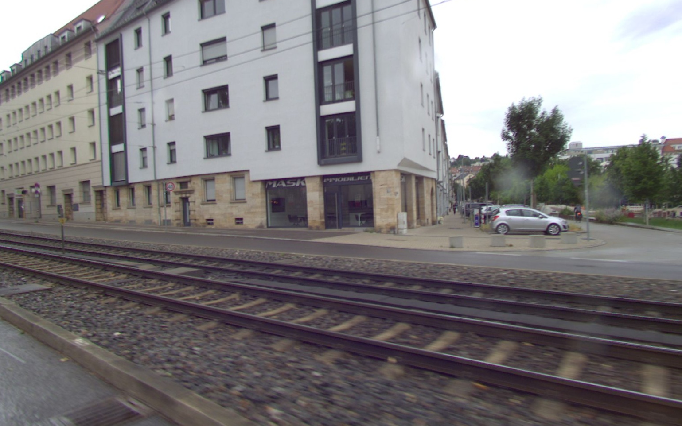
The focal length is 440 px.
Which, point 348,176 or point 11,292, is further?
point 348,176

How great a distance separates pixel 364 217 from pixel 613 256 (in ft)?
52.8

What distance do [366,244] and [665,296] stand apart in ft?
38.9

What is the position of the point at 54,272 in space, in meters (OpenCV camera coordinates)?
(-6.93, 1.40, 10.49)

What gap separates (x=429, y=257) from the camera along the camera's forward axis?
14268 mm

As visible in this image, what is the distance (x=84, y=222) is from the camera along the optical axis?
40217 mm

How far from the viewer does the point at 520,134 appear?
27.0m

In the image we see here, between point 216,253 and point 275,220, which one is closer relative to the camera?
point 216,253

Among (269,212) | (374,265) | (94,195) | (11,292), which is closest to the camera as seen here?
(11,292)

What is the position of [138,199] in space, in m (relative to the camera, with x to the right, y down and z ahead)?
(-16.30, -1.09, 34.90)

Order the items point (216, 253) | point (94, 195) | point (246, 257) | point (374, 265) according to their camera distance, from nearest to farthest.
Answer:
1. point (374, 265)
2. point (246, 257)
3. point (216, 253)
4. point (94, 195)

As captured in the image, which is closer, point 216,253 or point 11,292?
point 11,292

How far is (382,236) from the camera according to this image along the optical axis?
889 inches

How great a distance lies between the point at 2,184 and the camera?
53.8 meters

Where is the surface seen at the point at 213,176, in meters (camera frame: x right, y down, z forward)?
(-8.63, -2.43, 29.50)

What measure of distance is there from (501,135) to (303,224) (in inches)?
572

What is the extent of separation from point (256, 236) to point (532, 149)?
16566 millimetres

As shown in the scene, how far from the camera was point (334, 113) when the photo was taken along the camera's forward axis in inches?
988

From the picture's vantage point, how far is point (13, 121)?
5116 cm

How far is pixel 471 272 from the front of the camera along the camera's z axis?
1005cm

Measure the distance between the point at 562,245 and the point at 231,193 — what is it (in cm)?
1963

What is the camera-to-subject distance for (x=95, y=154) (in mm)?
39943

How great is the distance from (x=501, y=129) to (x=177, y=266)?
2223 cm
